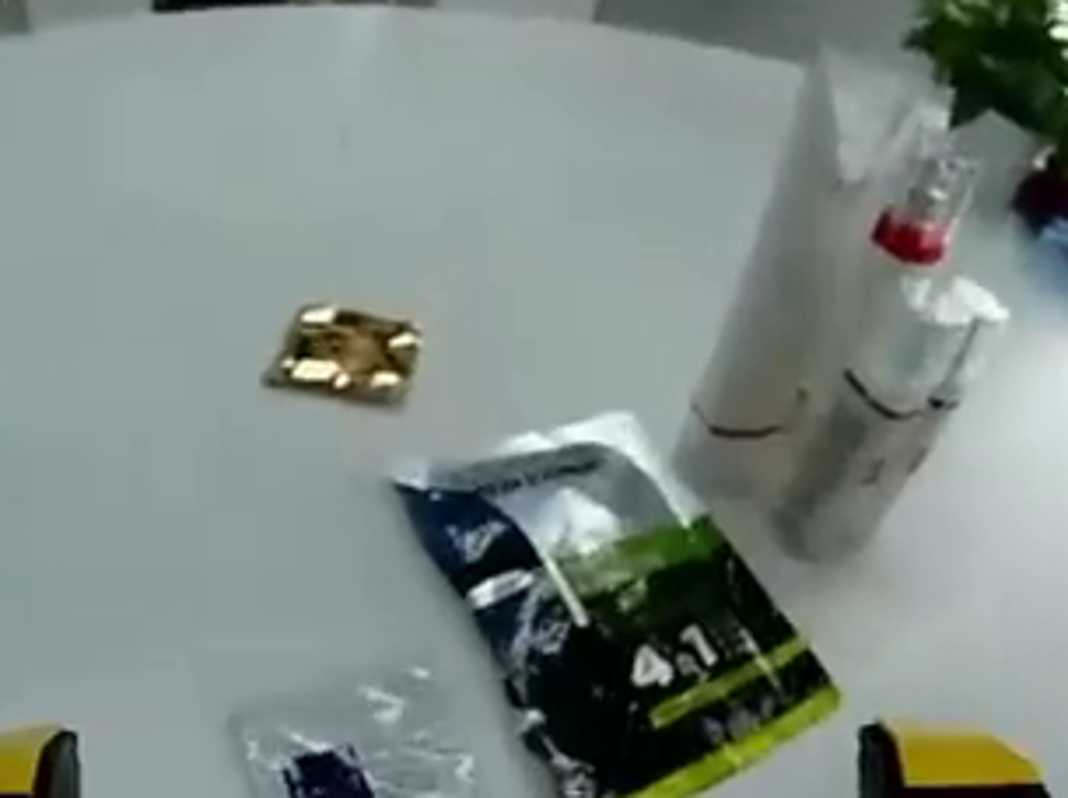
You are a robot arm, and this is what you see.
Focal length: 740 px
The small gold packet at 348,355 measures 62 millimeters across.
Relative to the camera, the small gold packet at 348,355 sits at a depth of 339 millimeters.
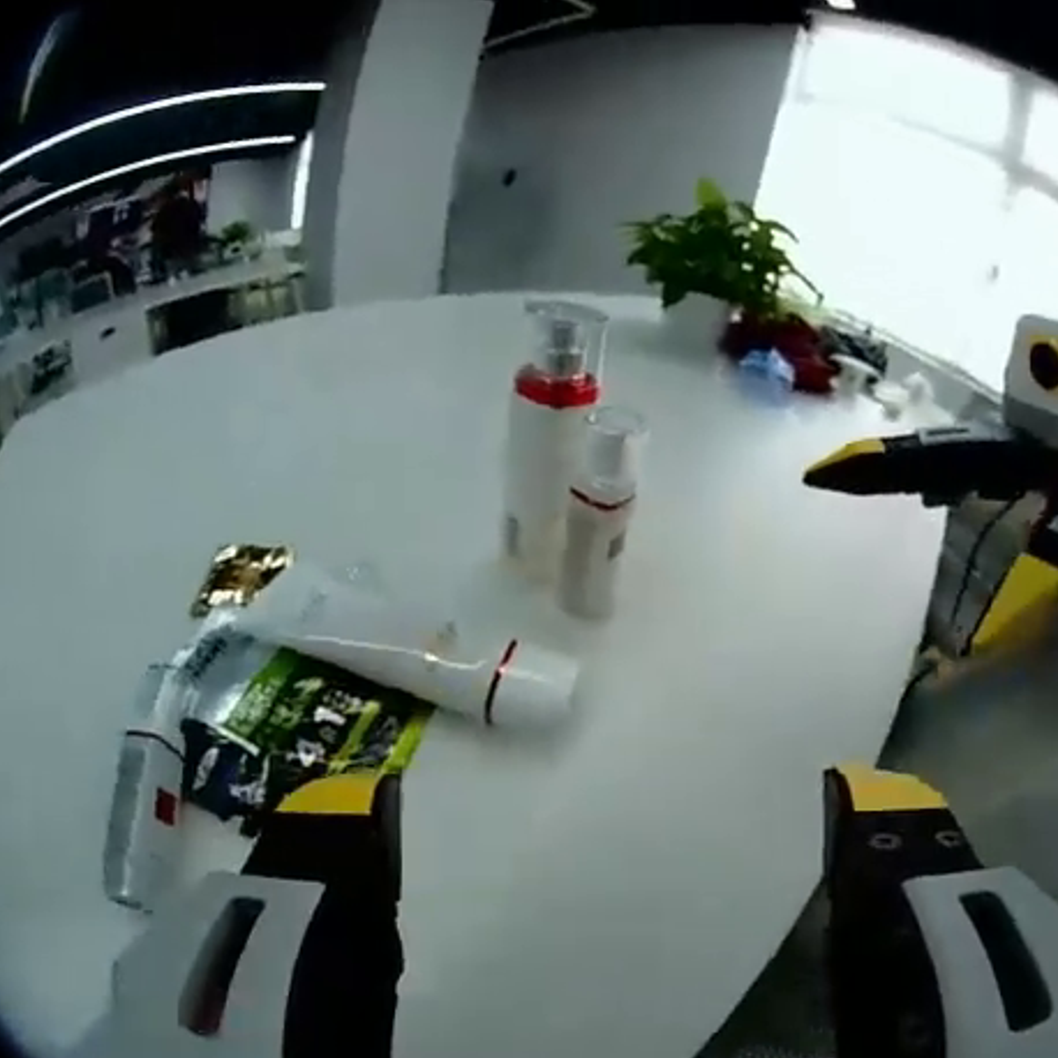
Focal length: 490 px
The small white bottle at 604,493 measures 32 millimeters across.
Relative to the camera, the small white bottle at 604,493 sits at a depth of 241 millimeters.
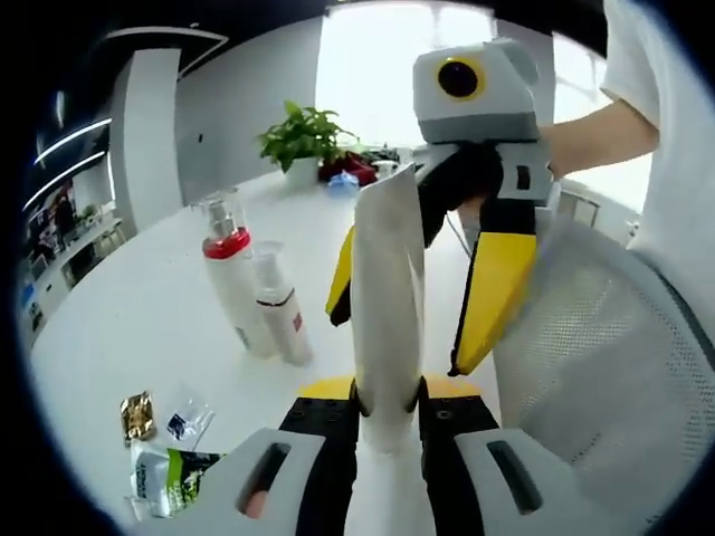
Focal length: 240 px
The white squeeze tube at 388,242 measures 25 millimeters across.
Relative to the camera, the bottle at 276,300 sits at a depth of 166 millimeters.
